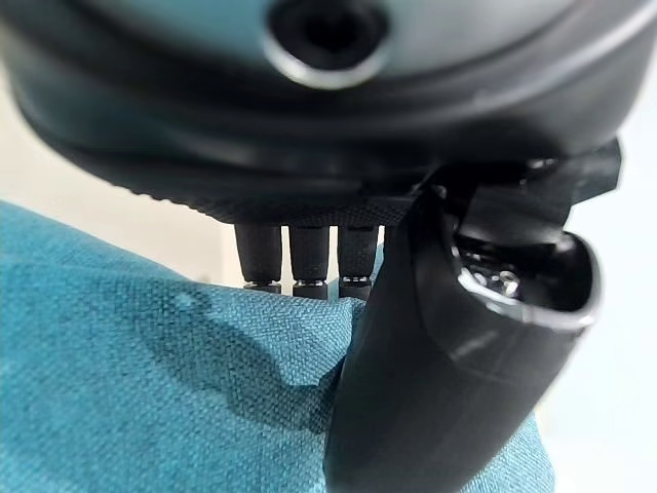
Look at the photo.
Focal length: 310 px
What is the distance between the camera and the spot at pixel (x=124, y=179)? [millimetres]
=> ~67 mm
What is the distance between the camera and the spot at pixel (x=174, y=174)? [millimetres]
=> ~66 mm
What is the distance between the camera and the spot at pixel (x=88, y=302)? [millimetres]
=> ~99 mm
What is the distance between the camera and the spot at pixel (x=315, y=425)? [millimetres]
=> ~97 mm
